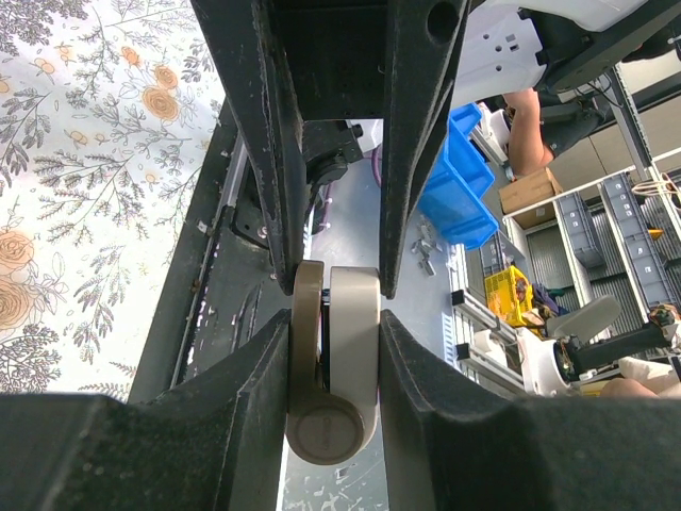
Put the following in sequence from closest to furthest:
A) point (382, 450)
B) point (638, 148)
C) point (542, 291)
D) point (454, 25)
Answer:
1. point (454, 25)
2. point (382, 450)
3. point (638, 148)
4. point (542, 291)

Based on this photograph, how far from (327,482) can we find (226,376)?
41.8cm

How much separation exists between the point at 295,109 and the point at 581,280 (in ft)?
14.65

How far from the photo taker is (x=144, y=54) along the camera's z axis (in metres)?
0.45

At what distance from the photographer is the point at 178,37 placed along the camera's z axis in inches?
19.59

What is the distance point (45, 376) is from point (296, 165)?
0.27 metres

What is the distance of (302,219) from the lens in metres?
0.15

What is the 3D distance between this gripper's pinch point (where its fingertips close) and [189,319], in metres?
0.29

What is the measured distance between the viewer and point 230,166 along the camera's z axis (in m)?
0.50

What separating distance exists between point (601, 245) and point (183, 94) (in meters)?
4.40

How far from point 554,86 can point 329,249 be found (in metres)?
0.33

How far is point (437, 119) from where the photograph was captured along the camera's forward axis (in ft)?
0.53

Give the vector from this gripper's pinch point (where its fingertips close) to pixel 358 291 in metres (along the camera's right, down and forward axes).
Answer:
(0.008, -0.009, -0.021)

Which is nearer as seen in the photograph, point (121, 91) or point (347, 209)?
point (121, 91)

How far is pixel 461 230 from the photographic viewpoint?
0.87 metres

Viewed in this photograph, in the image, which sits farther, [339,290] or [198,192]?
[198,192]

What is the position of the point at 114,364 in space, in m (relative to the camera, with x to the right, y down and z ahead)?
(-0.182, 0.082, 0.326)

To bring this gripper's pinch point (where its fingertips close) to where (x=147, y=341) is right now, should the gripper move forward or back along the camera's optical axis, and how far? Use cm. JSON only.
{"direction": "forward", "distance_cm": 20.6}

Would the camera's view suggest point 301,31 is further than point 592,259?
No

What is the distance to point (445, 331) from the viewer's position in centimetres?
76.3

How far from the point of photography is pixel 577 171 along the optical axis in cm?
445.8

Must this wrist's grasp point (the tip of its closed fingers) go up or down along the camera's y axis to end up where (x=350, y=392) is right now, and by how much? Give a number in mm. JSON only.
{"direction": "down", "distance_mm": 23}

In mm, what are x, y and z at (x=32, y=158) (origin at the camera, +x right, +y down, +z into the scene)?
(-251, -83, 330)

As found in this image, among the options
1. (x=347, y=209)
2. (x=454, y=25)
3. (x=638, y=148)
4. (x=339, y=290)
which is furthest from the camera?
(x=638, y=148)

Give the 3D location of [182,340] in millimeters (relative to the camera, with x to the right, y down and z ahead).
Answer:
(-150, 74, 386)

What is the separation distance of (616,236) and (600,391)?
3.53 m

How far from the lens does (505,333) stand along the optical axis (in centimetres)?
92.6
